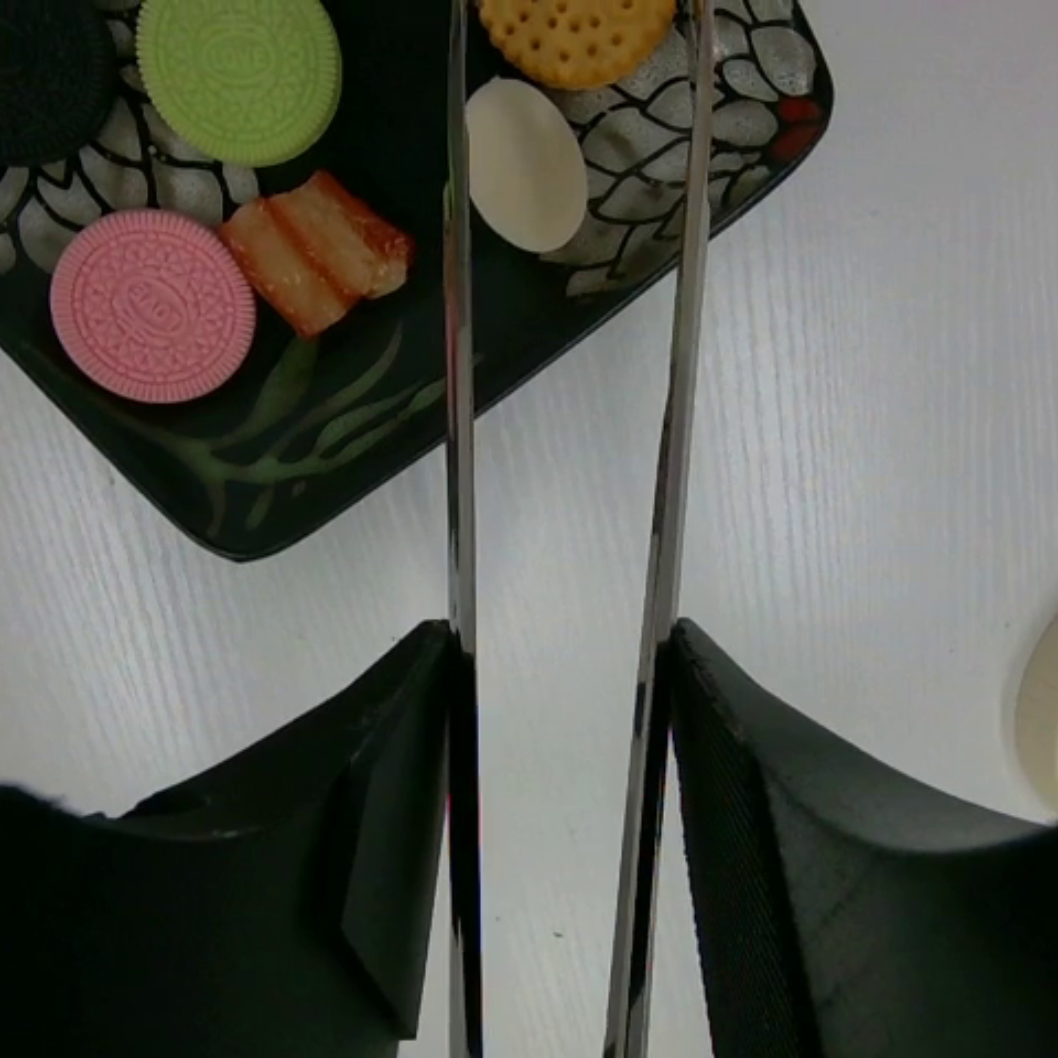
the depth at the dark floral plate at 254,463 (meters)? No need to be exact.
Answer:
0.21 m or so.
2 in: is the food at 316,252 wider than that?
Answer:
nope
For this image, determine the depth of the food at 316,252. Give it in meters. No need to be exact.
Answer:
0.20 m or so.
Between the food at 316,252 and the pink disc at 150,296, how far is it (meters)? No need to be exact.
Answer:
It comes to 0.04 m.
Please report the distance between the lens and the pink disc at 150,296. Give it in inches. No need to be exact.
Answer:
Estimated at 8 in.
